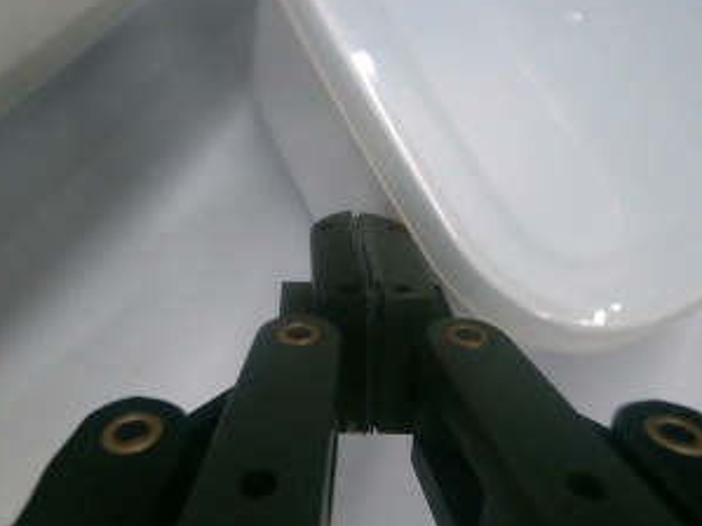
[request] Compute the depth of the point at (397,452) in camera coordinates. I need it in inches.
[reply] 5.1
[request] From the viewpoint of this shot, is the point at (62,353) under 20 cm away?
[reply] Yes.
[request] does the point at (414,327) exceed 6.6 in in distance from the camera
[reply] No.
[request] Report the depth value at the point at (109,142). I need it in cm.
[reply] 14.2
